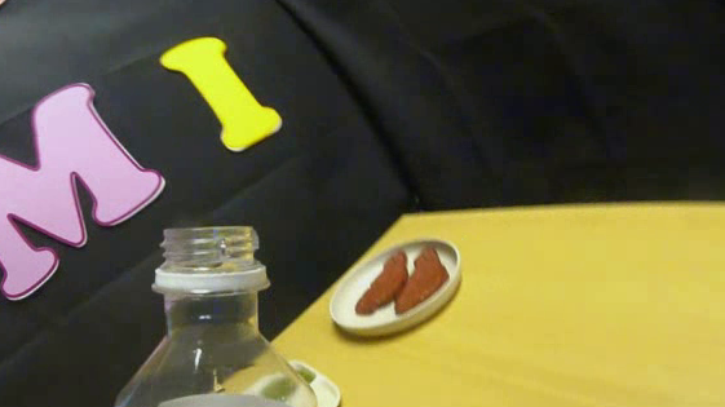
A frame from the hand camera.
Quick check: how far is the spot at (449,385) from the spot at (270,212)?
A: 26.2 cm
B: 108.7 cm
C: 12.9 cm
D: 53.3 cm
D: 53.3 cm
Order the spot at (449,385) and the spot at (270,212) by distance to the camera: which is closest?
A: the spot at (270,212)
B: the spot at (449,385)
B: the spot at (449,385)
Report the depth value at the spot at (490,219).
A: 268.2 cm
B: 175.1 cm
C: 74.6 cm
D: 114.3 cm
C: 74.6 cm
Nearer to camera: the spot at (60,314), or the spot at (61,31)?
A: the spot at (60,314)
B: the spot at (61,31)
A: the spot at (60,314)
